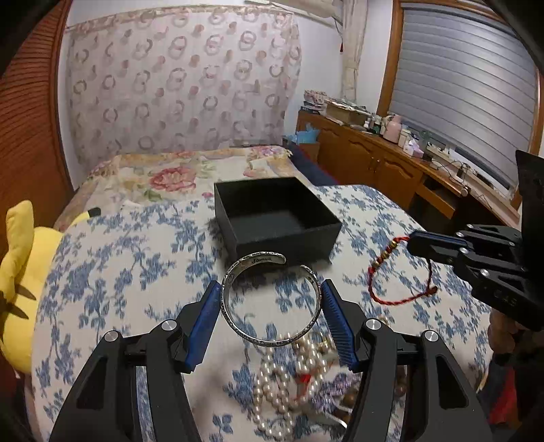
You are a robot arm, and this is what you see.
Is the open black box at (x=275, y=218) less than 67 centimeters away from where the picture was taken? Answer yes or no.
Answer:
Yes.
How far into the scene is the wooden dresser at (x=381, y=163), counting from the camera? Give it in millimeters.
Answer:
1324 millimeters.
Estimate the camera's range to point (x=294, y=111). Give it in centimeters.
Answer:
204.2 centimeters.
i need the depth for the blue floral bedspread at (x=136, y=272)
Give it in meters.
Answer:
0.211 meters.
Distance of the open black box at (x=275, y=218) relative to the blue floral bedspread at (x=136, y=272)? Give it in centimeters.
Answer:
21.7 centimeters.
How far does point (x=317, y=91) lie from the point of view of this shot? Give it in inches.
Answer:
76.9 inches.
